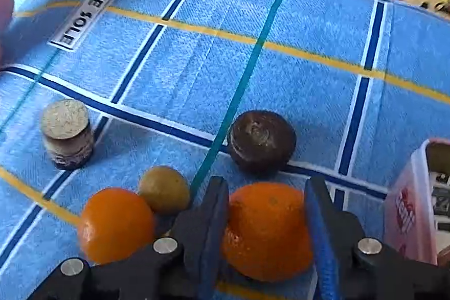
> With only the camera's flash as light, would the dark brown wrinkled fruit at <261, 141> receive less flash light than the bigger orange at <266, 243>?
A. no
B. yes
B
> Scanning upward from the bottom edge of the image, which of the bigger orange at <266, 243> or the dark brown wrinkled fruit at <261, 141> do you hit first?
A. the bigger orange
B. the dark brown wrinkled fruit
A
